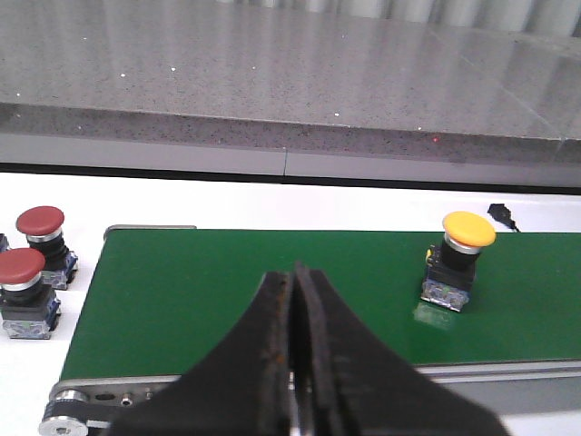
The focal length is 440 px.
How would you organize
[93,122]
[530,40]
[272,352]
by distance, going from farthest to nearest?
[530,40] → [93,122] → [272,352]

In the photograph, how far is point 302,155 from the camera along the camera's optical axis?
0.600 meters

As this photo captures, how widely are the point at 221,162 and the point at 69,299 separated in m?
0.256

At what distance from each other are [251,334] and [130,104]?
1.705 feet

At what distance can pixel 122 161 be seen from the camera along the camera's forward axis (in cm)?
58.3

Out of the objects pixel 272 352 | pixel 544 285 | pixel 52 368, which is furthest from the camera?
pixel 544 285

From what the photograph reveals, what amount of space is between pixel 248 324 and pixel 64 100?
53.9cm

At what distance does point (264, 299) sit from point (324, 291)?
15 mm

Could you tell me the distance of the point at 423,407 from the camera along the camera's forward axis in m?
0.060

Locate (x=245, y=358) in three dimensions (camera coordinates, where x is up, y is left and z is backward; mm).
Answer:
(-26, 7, -73)

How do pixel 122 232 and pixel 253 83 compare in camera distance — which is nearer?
pixel 122 232

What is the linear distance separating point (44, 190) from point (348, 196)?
382mm

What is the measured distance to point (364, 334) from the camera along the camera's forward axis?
84mm

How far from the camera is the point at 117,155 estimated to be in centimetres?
57.8

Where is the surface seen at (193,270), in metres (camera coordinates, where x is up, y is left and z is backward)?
(-0.060, 0.080, -0.368)

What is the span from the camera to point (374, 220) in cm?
56.9

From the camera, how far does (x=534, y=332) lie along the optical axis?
35.1 centimetres

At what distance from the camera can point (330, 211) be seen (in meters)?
0.576

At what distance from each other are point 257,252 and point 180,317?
0.094 m

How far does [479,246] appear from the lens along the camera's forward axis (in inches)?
12.76

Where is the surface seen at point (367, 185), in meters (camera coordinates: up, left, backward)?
(0.017, -0.109, -0.638)

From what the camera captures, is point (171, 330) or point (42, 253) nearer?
point (171, 330)

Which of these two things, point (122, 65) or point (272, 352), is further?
point (122, 65)
